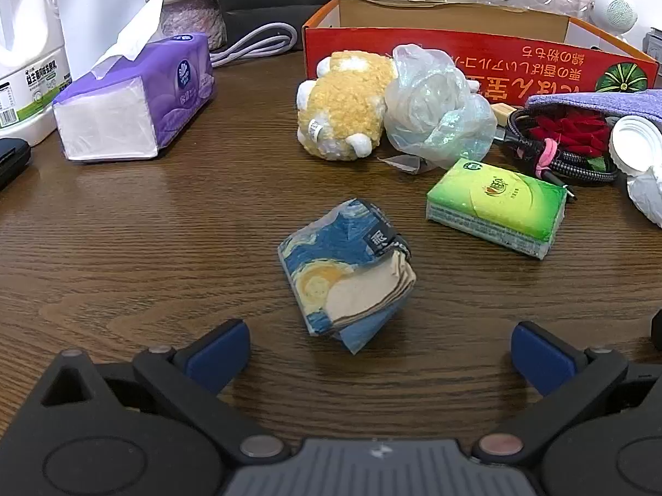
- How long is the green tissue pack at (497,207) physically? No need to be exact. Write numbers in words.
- Three inches
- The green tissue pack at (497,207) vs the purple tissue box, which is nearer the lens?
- The green tissue pack
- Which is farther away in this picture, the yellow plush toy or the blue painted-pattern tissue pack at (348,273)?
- The yellow plush toy
